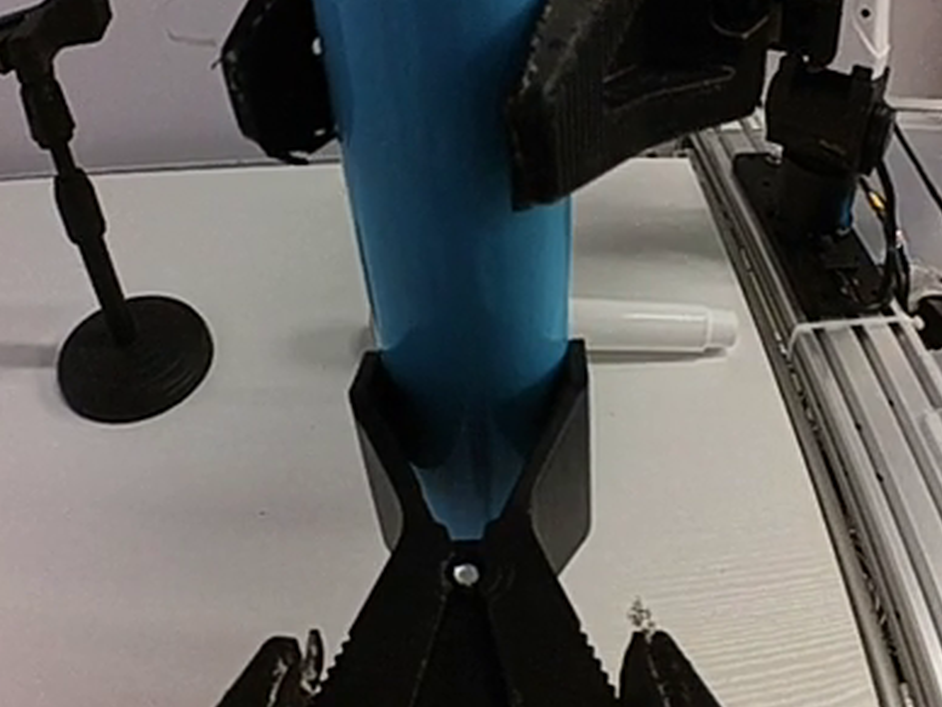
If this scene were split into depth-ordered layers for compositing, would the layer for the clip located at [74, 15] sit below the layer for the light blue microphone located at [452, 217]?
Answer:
Yes.
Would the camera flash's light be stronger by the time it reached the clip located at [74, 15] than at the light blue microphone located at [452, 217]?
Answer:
No.
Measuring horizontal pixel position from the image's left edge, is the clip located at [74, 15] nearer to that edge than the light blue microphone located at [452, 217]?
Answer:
Yes.
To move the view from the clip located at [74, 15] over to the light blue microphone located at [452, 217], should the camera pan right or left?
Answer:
Right.
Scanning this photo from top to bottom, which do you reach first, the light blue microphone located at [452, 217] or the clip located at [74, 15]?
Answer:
The clip.
